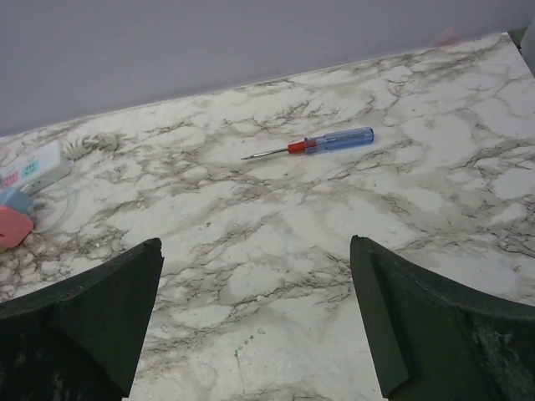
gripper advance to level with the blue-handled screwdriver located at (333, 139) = 0.28 m
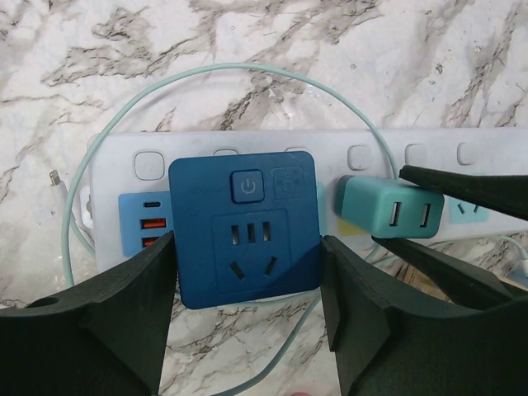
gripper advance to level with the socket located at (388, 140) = 0.09 m
